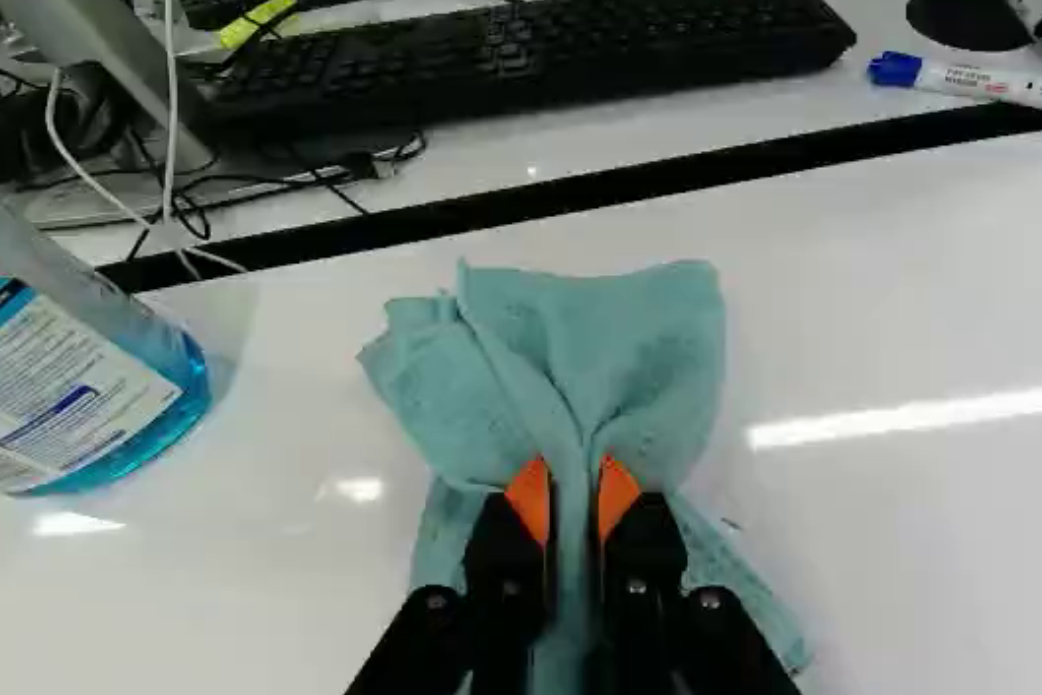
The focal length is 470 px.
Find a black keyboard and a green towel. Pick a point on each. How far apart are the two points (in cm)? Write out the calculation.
Black keyboard: pixel (532, 58), depth ≈ 31.3 cm
Green towel: pixel (593, 341), depth ≈ 17.8 cm
Difference in the image plane ≈ 21.0 cm
Depth difference = 31.3 - 17.8 = 13.5 cm
Straight-line distance = √(difference in the image plane² + depth difference²) = √(21.0² + 13.5²) = 25.0 cm
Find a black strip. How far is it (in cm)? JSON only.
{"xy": [710, 178], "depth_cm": 30.2}
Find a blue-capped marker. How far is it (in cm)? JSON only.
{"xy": [976, 83], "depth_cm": 28.4}
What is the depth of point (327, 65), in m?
0.334
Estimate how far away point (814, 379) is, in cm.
22.6
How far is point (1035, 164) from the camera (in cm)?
27.0
